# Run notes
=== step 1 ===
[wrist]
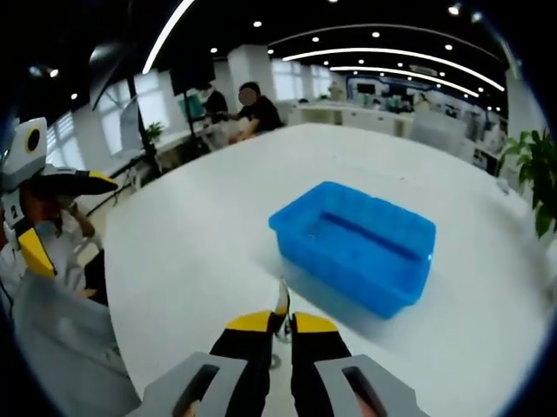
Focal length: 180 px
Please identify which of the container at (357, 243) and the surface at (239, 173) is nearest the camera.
container at (357, 243)
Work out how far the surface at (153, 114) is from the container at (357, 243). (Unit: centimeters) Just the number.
410.9
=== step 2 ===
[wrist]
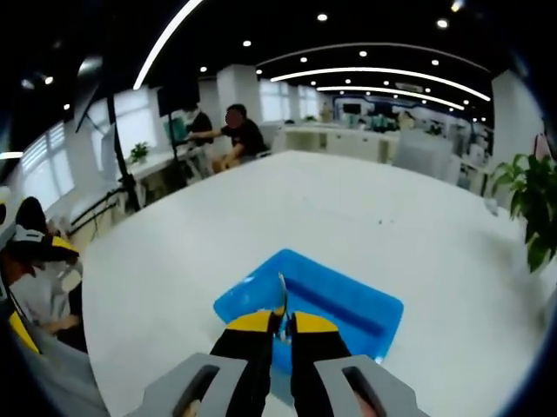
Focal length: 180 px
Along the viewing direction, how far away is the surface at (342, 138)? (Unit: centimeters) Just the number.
218.8
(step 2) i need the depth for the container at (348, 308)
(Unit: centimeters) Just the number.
19.5
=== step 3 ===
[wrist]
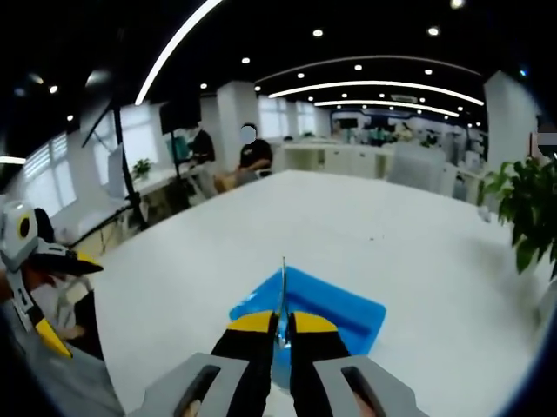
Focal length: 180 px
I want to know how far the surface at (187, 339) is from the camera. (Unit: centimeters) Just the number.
21.5
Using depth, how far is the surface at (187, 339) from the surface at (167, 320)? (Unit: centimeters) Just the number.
6.2
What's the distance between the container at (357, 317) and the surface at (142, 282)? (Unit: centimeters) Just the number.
44.8
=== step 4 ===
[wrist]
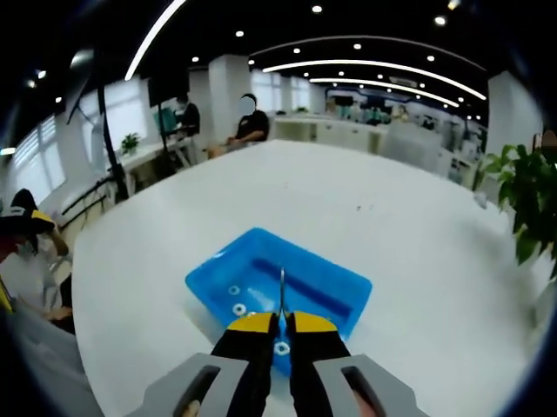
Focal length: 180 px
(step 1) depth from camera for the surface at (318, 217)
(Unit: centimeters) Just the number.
26.7
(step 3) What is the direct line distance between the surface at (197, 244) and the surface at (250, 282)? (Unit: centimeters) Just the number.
22.2
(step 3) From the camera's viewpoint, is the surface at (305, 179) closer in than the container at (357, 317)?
no
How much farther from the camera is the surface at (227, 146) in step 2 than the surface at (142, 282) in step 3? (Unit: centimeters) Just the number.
309.0
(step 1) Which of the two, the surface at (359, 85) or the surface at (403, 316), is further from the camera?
surface at (359, 85)
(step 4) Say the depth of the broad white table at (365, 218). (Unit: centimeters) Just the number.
35.3
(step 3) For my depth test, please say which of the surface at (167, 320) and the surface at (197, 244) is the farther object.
surface at (197, 244)
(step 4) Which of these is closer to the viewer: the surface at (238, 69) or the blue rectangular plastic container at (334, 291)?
blue rectangular plastic container at (334, 291)
